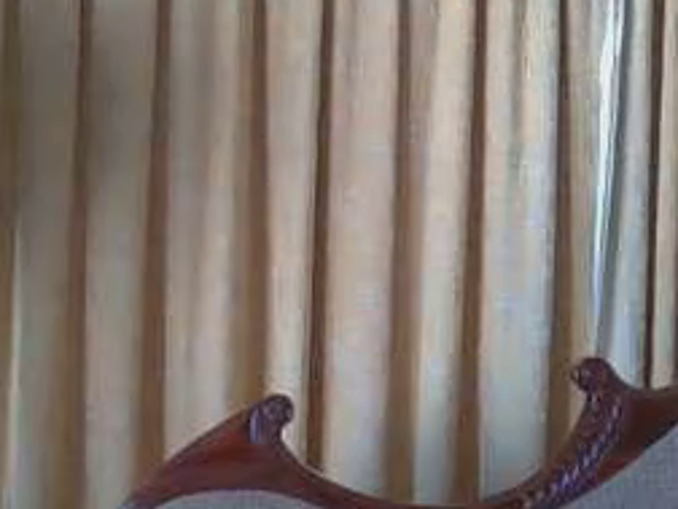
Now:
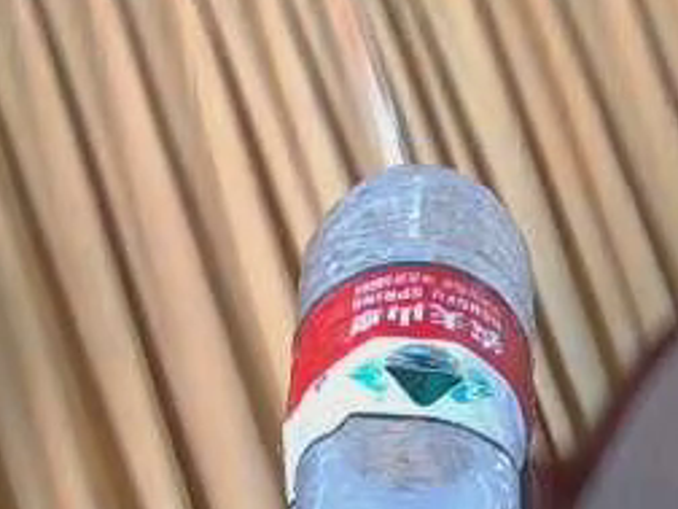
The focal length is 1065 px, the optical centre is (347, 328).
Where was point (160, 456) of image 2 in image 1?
[299, 265]
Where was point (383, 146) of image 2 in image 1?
[600, 56]
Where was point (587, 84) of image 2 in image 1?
out of view
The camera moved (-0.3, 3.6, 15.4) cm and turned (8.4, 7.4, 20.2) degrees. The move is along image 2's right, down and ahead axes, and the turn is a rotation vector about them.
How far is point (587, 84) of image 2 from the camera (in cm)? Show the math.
Same point in image 1: out of view, so can't triangulate
Depth: about 248.2 cm
